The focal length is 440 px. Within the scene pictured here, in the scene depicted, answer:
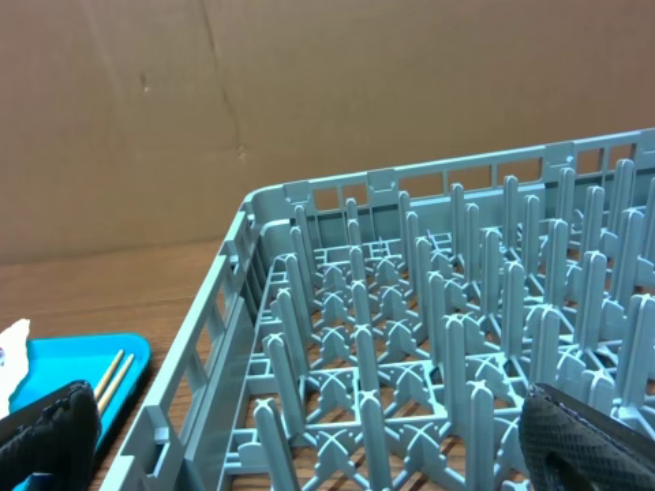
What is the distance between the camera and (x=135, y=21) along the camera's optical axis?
524 millimetres

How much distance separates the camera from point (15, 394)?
392 millimetres

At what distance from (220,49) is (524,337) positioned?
1.513ft

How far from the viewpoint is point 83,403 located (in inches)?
3.44

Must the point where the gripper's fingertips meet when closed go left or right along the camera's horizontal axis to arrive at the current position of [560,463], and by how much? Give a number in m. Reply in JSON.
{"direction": "right", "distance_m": 0.047}

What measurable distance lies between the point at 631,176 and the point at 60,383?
56.7 centimetres

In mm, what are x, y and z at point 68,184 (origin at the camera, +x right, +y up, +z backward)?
(-379, 89, -629)

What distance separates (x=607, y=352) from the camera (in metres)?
0.321

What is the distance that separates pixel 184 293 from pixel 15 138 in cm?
34.9

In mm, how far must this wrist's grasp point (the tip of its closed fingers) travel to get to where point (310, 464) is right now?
223

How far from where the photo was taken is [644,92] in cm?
53.9

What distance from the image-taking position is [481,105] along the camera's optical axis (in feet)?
1.820

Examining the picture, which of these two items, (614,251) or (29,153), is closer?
(614,251)

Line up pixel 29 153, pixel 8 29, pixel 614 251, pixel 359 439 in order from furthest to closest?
pixel 29 153, pixel 8 29, pixel 614 251, pixel 359 439

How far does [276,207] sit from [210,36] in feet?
0.752

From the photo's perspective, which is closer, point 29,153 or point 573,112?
point 573,112

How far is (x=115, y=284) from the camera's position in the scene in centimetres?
57.5

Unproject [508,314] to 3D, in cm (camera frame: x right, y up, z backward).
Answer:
(12.8, -4.9, -31.9)

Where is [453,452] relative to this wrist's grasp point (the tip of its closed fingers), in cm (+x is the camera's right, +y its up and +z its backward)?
(8.3, -9.5, -18.6)

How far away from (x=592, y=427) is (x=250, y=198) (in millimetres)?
429

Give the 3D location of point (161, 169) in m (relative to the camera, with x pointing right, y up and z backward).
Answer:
(-0.233, 0.106, -0.610)

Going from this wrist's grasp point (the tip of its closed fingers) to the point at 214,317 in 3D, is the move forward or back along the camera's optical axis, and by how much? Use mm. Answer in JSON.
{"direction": "forward", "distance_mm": 215}

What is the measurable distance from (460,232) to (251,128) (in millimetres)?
298

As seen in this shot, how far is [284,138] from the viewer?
0.583 m

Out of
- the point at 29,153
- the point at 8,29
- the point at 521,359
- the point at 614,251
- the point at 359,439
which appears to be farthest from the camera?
the point at 29,153

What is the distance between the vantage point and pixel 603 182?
1.468ft

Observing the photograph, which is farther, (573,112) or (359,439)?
(573,112)
